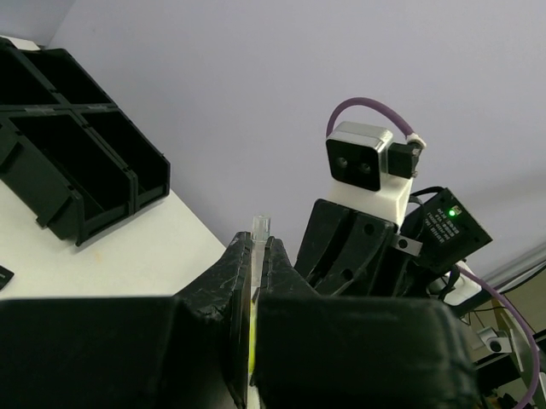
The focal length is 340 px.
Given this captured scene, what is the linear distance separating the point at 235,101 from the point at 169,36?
7.27 inches

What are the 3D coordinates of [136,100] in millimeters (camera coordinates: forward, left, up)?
(724, 298, 234)

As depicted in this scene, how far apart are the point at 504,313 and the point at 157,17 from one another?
1011 mm

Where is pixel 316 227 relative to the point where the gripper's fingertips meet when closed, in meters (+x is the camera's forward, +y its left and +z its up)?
(0.081, -0.035, 0.003)

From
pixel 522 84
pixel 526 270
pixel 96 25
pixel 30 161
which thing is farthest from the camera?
pixel 96 25

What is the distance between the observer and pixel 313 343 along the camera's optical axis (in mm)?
31

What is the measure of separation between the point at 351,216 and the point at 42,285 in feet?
1.215

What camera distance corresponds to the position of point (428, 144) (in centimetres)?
64.0

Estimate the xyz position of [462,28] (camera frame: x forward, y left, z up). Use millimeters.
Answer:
(572, -327, 309)

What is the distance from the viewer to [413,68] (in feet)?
1.987

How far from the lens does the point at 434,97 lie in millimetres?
613

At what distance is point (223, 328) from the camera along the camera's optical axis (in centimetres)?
6.1

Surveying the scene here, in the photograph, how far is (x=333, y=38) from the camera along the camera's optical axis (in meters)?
0.617

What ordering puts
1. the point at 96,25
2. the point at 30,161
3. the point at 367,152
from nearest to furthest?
the point at 367,152 < the point at 30,161 < the point at 96,25

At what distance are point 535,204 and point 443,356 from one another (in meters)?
0.777

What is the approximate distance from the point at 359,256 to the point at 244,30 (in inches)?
22.83

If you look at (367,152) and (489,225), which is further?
(489,225)

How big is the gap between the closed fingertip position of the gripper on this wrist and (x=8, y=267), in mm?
371

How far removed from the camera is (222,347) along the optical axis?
0.197ft

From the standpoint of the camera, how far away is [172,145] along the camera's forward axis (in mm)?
739

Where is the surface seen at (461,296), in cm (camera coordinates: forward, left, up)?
(48.6, -27.5, -13.1)

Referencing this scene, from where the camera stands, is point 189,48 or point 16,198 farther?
point 189,48

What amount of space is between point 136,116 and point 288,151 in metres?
0.347

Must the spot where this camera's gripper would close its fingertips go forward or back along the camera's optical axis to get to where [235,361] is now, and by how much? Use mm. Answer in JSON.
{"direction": "back", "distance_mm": 71}

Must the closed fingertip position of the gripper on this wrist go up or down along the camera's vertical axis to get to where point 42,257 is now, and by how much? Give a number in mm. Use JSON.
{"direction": "down", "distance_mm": 45}

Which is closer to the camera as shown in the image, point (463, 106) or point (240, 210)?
point (463, 106)

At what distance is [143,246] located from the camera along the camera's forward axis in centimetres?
55.5
